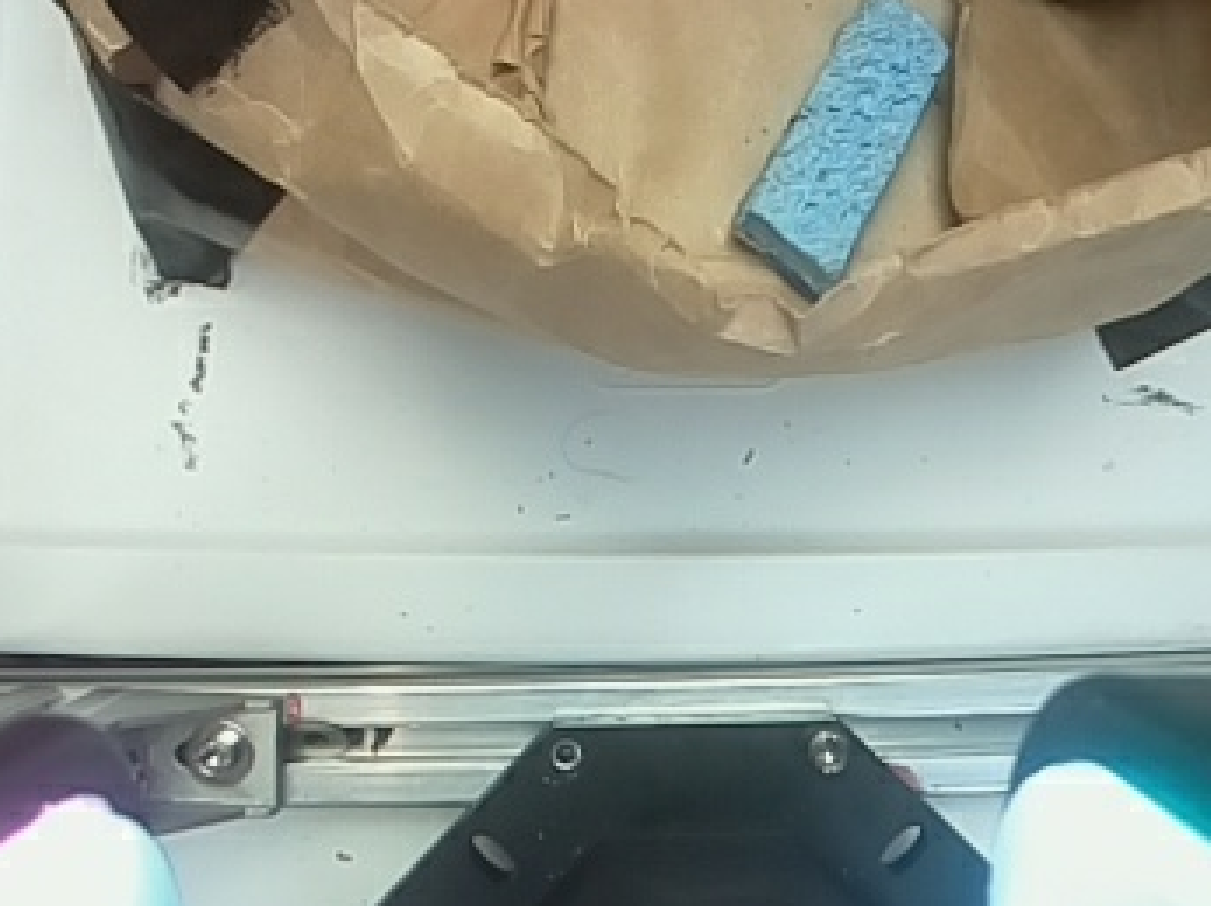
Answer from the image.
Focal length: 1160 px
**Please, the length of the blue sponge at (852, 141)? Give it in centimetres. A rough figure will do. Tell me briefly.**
It's 7cm long.

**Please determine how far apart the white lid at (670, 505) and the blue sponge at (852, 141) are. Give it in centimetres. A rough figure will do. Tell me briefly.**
It's about 10cm.

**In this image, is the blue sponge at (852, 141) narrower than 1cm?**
No

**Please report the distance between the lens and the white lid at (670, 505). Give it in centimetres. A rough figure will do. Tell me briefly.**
Roughly 28cm.

